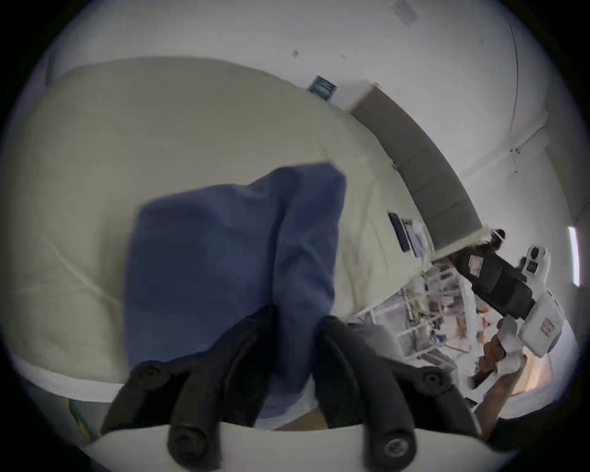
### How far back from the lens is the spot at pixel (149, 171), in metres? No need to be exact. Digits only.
0.18

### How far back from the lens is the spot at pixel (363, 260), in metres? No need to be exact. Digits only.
0.36

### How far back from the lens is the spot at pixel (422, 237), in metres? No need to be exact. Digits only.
0.64

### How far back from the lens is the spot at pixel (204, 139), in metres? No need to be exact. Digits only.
0.25

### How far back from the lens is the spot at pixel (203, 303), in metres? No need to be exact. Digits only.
0.16

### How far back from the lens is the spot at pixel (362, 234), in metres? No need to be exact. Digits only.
0.40

